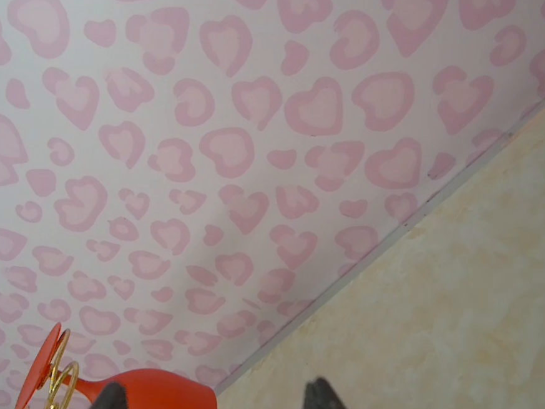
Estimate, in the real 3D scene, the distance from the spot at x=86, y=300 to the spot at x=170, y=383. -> approx. 0.344 m
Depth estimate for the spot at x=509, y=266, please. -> approx. 0.456 m
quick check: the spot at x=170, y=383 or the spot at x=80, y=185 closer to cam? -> the spot at x=170, y=383
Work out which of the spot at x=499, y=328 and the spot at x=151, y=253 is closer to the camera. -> the spot at x=499, y=328
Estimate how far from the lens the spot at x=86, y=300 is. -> approx. 0.678 m
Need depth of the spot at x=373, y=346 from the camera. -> approx. 0.543 m
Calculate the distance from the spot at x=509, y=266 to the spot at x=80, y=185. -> approx. 0.512 m
